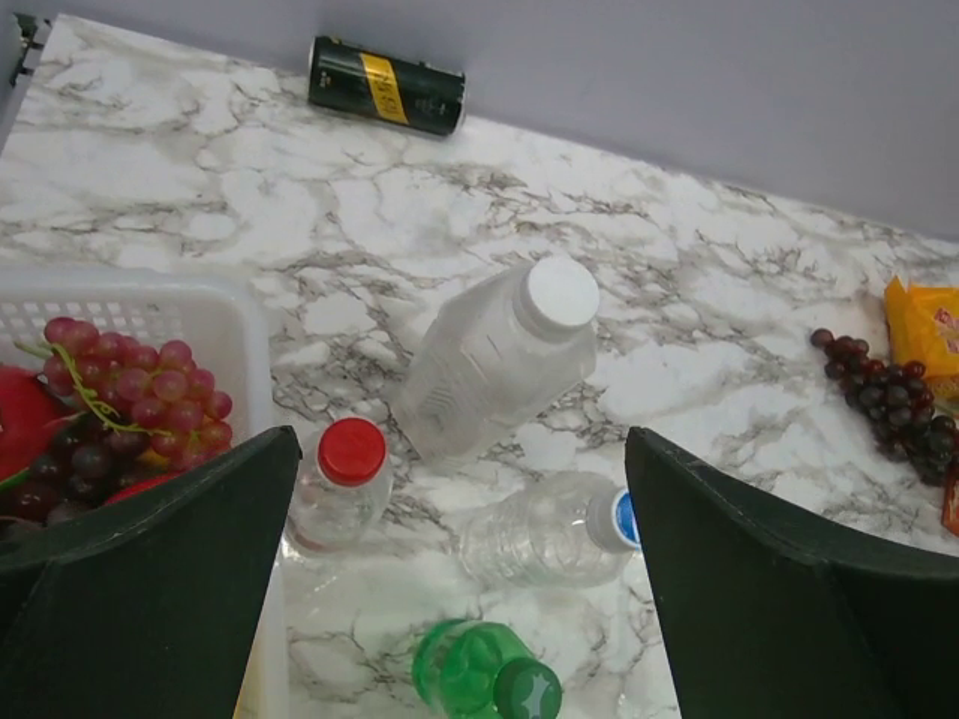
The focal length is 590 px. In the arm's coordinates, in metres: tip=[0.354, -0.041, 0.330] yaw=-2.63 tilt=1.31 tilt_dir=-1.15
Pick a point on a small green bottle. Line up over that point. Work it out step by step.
Small green bottle: pixel (474, 670)
Going straight down, the gripper lands at: (338, 562)
Error right in the picture ≈ 0.066 m
Error up in the picture ≈ -0.064 m
Picture right, in the arm's axes = (cos(yaw), sin(yaw)) = (cos(-2.63), sin(-2.63)) = (-0.872, -0.490)
Picture up, in the arm's axes = (-sin(yaw), cos(yaw)) = (0.490, -0.872)
Move = error right × picture right + error up × picture up = 0.066 × (-0.872, -0.490) + (-0.064) × (0.490, -0.872) = (-0.089, 0.023) m
New position = tip + move = (0.354, -0.041) + (-0.089, 0.023) = (0.265, -0.018) m
Length of the move = √((-0.089)² + 0.023²) = 0.092 m
Already lined up (within 0.02 m)? 0.092 ≥ 0.02, so no
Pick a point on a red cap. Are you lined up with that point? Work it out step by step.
Red cap: pixel (351, 453)
Going straight down, the gripper lands at: (338, 562)
Error right in the picture ≈ -0.014 m, ignoring height (the point only appears right of the landing spot because of the viewpoint)
Error up in the picture ≈ 0.031 m
Picture right, in the arm's axes = (cos(yaw), sin(yaw)) = (cos(-2.63), sin(-2.63)) = (-0.872, -0.490)
Picture up, in the arm's axes = (-sin(yaw), cos(yaw)) = (0.490, -0.872)
Move = error right × picture right + error up × picture up = -0.014 × (-0.872, -0.490) + 0.031 × (0.490, -0.872) = (0.027, -0.020) m
New position = tip + move = (0.354, -0.041) + (0.027, -0.020) = (0.381, -0.061) m
Length of the move = √(0.027² + (-0.020)²) = 0.034 m
Lined up (within 0.02 m)? 0.034 ≥ 0.02, so no
